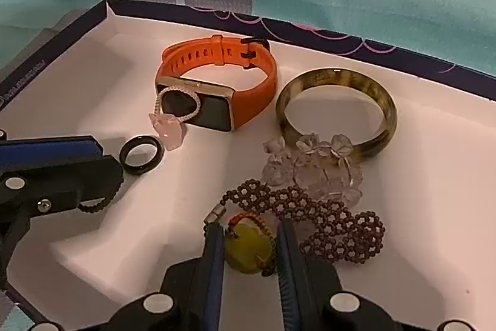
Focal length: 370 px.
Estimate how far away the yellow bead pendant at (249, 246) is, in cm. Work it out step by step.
Physical size: about 2.2 cm
Edge pixels: (249, 212), (249, 274)
Apparent size = 274 - 212 = 62 px
Distance = focal length * physical size / apparent size = 370 * 2.2 / 62 = 13.1 cm
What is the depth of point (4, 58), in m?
0.27
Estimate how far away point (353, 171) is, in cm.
15.6
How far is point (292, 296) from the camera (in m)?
0.08
